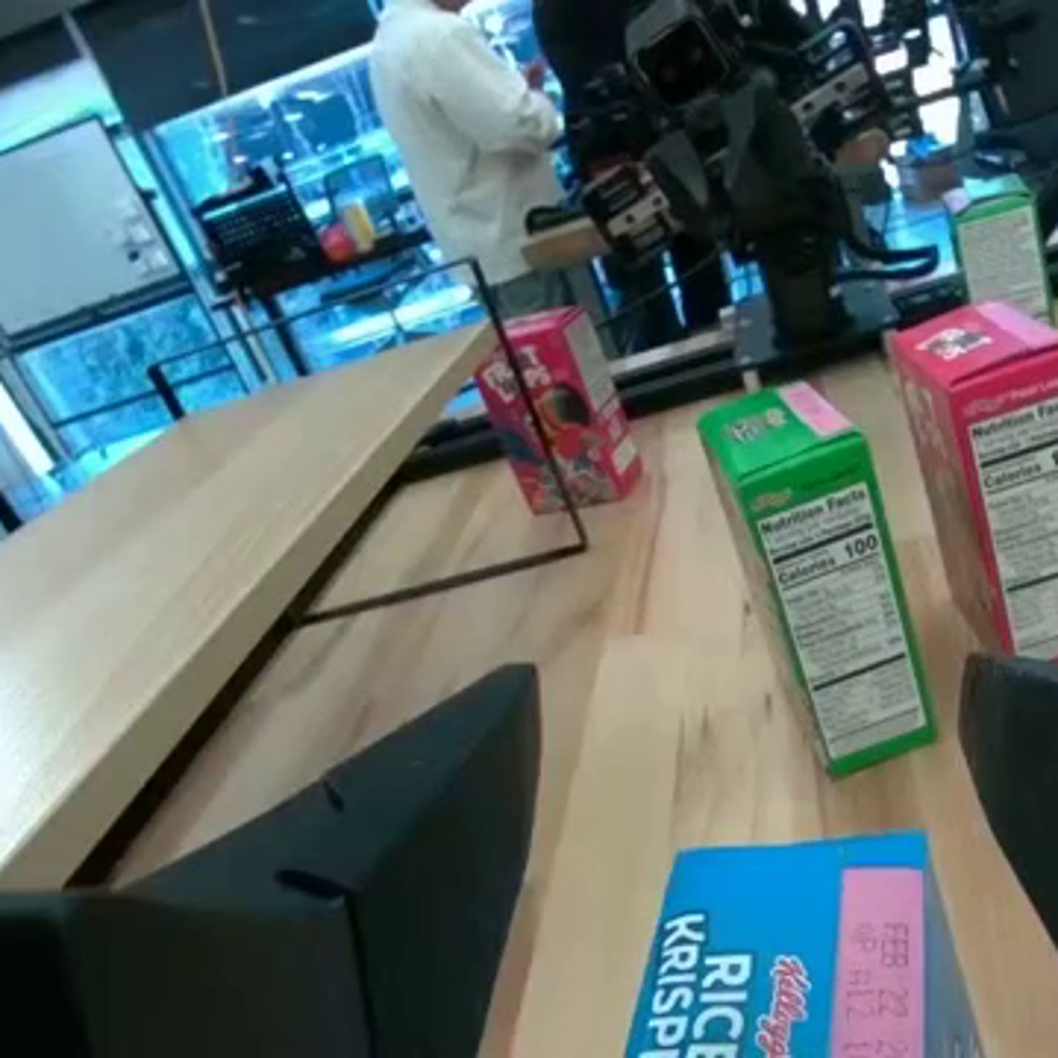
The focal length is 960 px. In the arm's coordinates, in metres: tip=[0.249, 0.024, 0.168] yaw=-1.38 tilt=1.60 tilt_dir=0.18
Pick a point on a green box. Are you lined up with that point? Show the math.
Green box: at (789, 456)
Going straight down, the gripper lands at: (850, 1030)
Error right in the picture ~ 0.024 m, ignoring height (the point only appears left of the landing spot because of the viewpoint)
Error up in the picture ~ 0.192 m
Picture right, in the arm's axes = (cos(yaw), sin(yaw)) = (cos(-1.38), sin(-1.38)) = (0.190, -0.982)
Picture up, in the arm's axes = (-sin(yaw), cos(yaw)) = (0.982, 0.190)
Move = error right * picture right + error up * picture up = 0.024 * (0.190, -0.982) + 0.192 * (0.982, 0.190) = (0.193, 0.013) m
Target = tip + move = (0.249, 0.024) + (0.193, 0.013) = (0.442, 0.037) m
Distance to move = sqrt(0.193**2 + 0.013**2) = 0.193 m
Lined up (within 0.02 m)? 0.193 >= 0.02, so no
